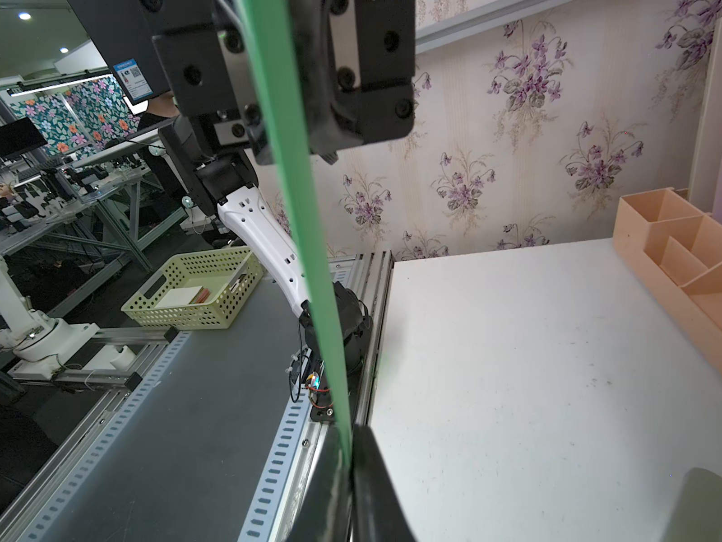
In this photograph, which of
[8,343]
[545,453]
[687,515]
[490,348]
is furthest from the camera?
[8,343]

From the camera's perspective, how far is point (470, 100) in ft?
1.823

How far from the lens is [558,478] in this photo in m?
0.343

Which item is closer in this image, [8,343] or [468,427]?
[468,427]

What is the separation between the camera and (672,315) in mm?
447

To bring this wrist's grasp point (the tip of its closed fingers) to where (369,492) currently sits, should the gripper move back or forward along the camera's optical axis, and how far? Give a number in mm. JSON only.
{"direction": "back", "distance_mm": 26}

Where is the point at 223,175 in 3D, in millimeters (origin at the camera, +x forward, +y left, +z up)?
(426, 199, 128)

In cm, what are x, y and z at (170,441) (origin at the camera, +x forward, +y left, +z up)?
(49.0, 31.9, -26.5)

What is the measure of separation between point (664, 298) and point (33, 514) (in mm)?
1007

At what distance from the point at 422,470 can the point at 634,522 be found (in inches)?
7.81

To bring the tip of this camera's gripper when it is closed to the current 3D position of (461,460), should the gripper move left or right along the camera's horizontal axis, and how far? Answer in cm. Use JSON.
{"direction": "right", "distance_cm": 12.5}

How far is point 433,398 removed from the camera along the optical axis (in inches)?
17.57

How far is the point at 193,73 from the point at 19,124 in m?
3.758

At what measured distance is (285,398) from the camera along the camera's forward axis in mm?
500

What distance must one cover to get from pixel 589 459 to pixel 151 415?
0.670 metres

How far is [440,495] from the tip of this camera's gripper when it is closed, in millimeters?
337

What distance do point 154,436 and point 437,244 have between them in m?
0.670

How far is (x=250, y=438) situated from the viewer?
1.514ft

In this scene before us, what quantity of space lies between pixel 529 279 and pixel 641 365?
0.195 m

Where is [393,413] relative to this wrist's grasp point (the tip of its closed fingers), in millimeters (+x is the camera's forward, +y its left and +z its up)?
(347, -50, -141)

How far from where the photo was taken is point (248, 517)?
0.379 m

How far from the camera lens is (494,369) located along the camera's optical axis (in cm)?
45.7

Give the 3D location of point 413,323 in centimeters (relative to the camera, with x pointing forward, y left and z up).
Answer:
(56.4, -9.4, -8.8)

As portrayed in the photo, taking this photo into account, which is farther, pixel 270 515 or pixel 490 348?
pixel 490 348

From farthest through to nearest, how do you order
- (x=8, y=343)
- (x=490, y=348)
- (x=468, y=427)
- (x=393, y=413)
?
(x=8, y=343)
(x=490, y=348)
(x=393, y=413)
(x=468, y=427)

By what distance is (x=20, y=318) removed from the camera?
2.225 ft
